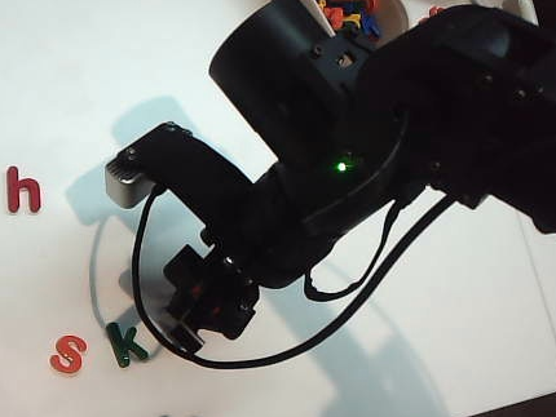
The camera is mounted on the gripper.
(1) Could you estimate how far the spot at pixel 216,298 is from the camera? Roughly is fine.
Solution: From the viewpoint of this photo, the spot at pixel 216,298 is 0.33 m away.
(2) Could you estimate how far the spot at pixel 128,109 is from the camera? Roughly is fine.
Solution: From the viewpoint of this photo, the spot at pixel 128,109 is 0.46 m away.
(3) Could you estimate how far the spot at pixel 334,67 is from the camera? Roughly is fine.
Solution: From the viewpoint of this photo, the spot at pixel 334,67 is 0.27 m away.
